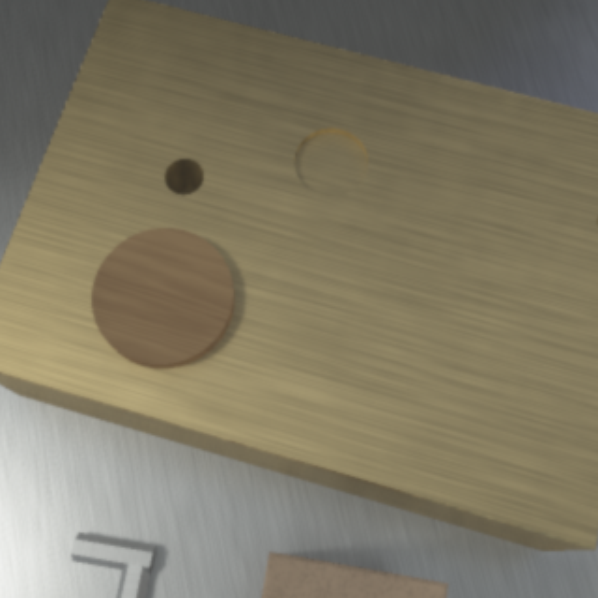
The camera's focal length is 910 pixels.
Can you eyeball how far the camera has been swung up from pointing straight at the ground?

16 degrees.

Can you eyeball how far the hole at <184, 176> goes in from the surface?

25 mm.

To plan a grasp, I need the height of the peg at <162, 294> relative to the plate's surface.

7 mm.

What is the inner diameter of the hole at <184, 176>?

13 mm.

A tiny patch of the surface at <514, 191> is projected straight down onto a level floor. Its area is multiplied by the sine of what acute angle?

90 degrees.

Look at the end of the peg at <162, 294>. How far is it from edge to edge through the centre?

43 mm.

